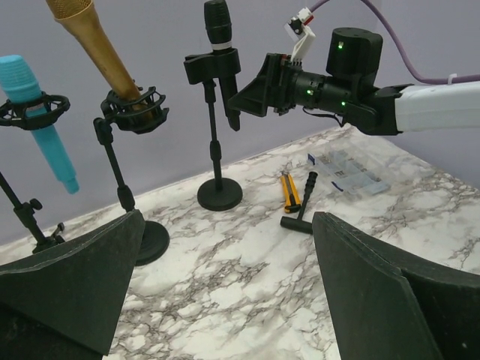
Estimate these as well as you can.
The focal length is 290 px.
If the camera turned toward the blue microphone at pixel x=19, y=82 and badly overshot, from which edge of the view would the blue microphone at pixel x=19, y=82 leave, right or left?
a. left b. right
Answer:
b
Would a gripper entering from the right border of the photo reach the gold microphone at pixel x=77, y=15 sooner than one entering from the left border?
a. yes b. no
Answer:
b
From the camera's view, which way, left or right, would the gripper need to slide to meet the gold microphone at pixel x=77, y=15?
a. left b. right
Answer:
a
